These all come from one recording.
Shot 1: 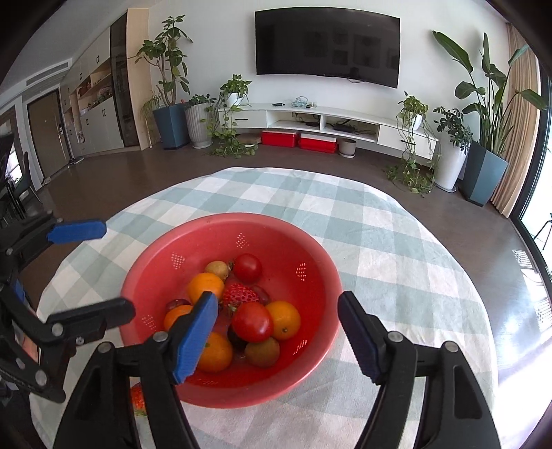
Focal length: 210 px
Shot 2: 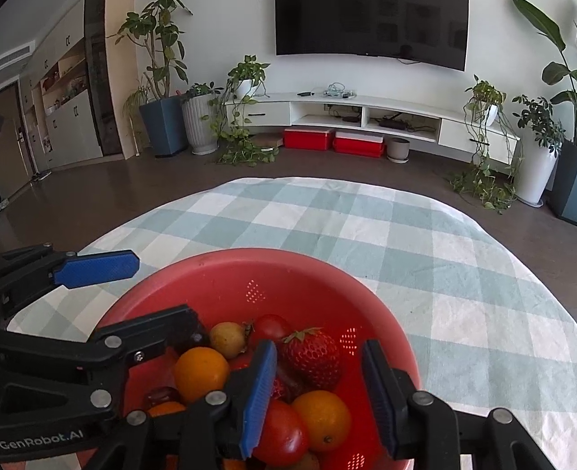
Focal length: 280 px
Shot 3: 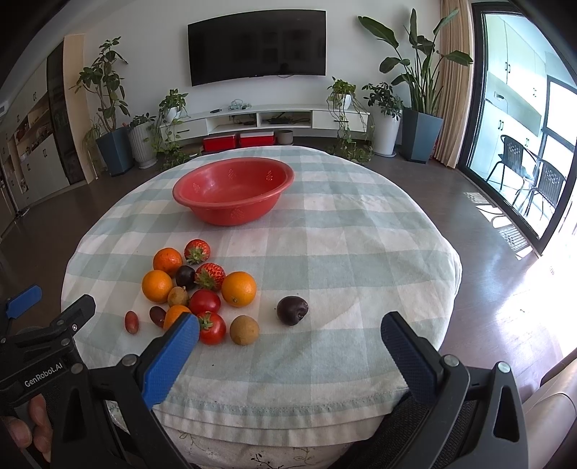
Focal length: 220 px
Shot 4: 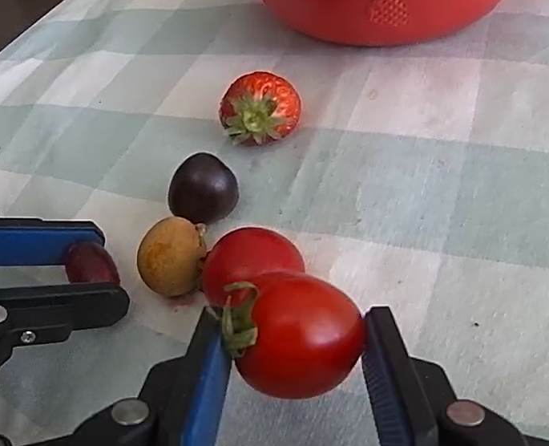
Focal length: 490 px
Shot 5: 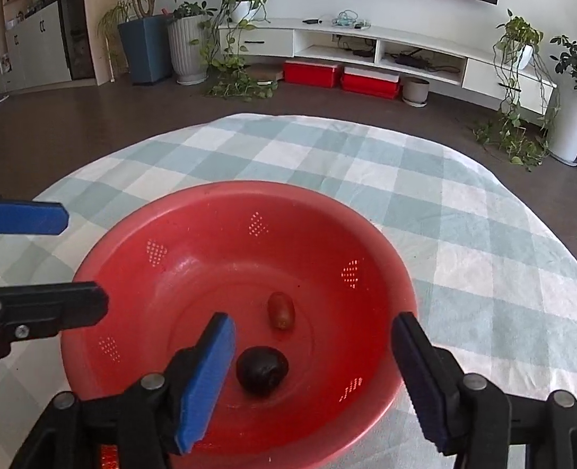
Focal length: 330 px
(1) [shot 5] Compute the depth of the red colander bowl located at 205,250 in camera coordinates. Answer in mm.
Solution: 239mm
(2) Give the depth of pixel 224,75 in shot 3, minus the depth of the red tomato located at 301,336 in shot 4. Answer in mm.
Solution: 1507mm
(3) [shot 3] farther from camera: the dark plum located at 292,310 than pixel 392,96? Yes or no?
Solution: No
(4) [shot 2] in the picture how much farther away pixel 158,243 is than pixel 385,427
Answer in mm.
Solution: 249mm
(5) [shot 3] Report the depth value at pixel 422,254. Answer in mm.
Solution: 274mm
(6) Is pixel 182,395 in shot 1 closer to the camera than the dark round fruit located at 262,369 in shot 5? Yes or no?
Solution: Yes
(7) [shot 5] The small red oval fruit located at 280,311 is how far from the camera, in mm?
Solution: 204mm
